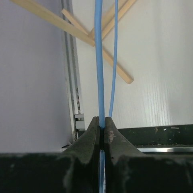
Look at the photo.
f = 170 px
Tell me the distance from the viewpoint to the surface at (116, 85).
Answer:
16.5 inches.
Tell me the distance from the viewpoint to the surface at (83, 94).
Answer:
18.3 inches.
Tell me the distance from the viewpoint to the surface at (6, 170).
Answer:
1.3 inches.
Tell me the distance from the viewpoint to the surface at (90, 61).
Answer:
17.8 inches.
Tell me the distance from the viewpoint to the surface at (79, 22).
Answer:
18.4 inches.
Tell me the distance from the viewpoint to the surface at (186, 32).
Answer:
13.7 inches.
